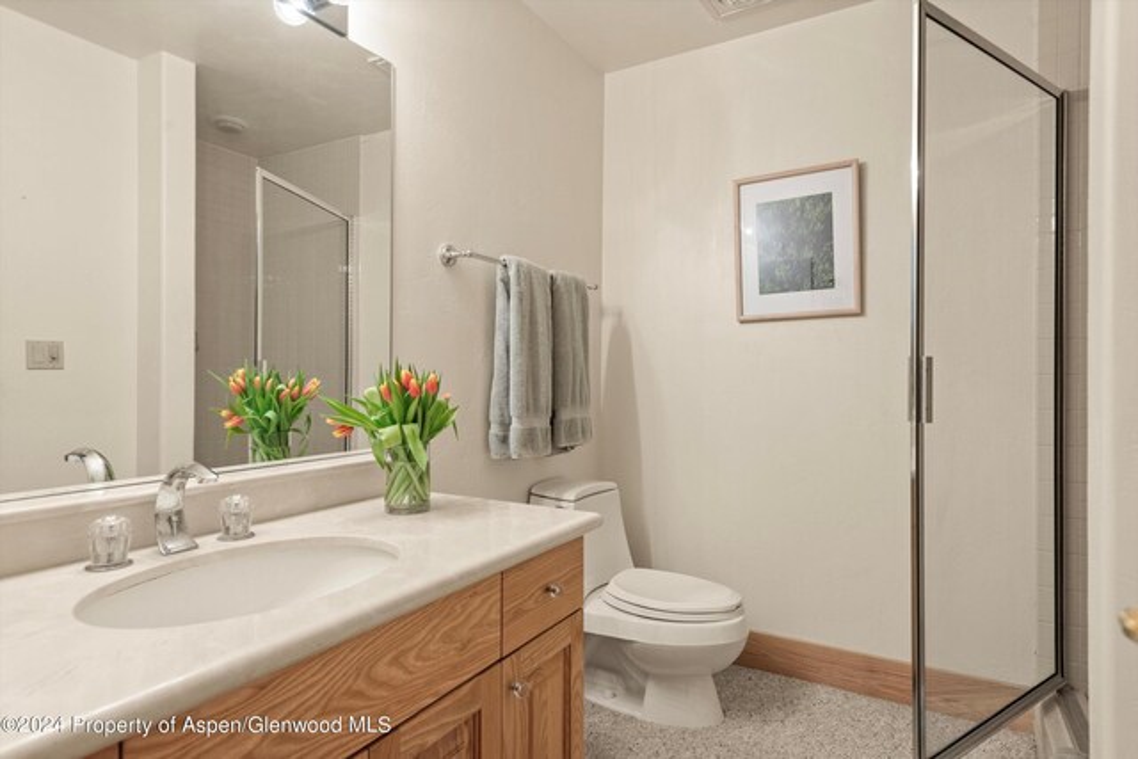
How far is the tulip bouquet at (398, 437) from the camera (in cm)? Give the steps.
Opposite edges: (361, 393), (429, 509)
Physical span ~ 29.4 cm
Span in the image = sqrt((429 - 361)**2 + (509 - 393)**2) = 134 px
Focal length ~ 630 px
Depth = focal length * physical span / span in the image = 630 * 29.4 / 134 = 138.2 cm
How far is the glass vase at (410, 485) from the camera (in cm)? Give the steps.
Opposite edges: (402, 446), (402, 514)
Physical span ~ 14.6 cm
Span in the image = 514 - 446 = 68 px
Depth = focal length * physical span / span in the image = 630 * 14.6 / 68 = 135.3 cm
